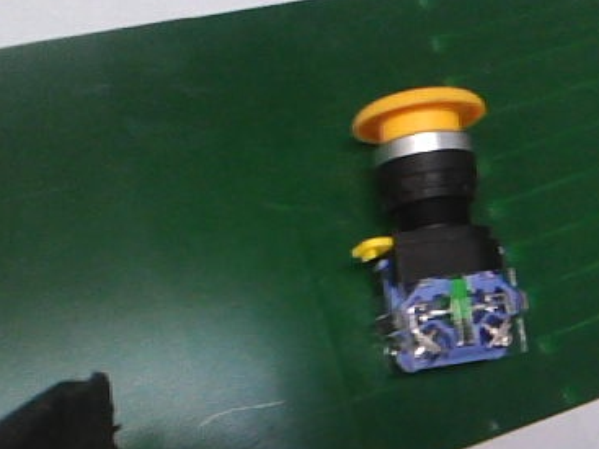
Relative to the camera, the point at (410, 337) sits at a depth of 9.0 in.
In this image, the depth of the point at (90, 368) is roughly 8.8 in.
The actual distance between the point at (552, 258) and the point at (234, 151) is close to 4.2 in.
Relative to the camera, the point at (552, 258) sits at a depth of 10.0 in.
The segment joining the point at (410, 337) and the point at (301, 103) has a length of 3.2 in.
